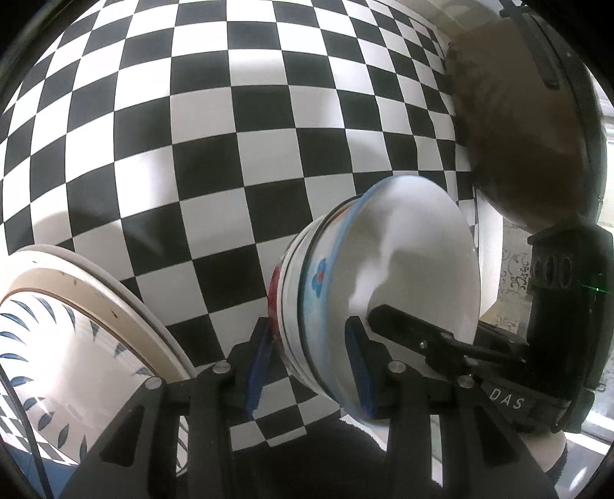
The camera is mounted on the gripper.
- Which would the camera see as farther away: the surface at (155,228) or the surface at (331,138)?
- The surface at (331,138)
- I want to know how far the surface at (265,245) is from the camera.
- 198 mm
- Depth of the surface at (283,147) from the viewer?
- 191 mm
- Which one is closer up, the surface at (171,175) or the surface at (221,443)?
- The surface at (221,443)
